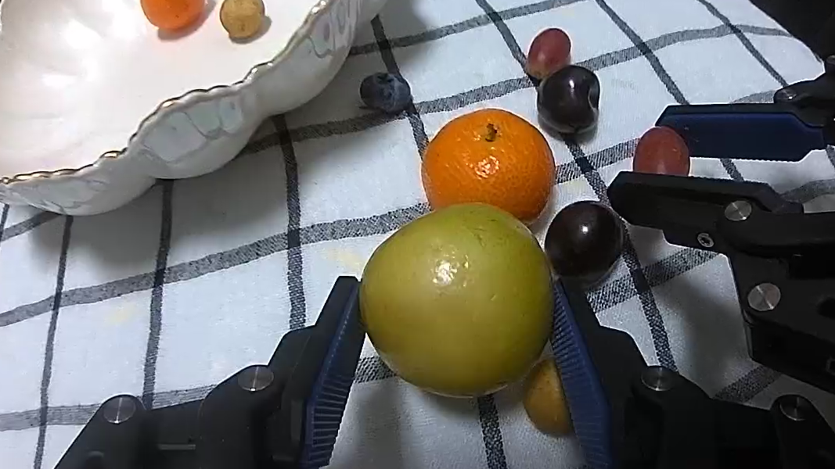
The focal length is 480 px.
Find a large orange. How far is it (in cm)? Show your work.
Position in the image: (494, 158)
Edge pixels: (423, 153), (555, 170)
Size in the image = √((555 - 423)² + (170 - 153)²) = 133 px
True size ≈ 4.4 cm
Distance from the camera = focal length · true size / size in the image = 480 · 4.4 / 133 = 15.9 cm
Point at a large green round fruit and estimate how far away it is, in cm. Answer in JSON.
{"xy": [459, 288], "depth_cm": 9.8}
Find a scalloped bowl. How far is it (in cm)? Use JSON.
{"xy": [85, 105], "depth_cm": 21.9}
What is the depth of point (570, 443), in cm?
12.3
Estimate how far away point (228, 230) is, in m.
0.18
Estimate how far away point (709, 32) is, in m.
0.23
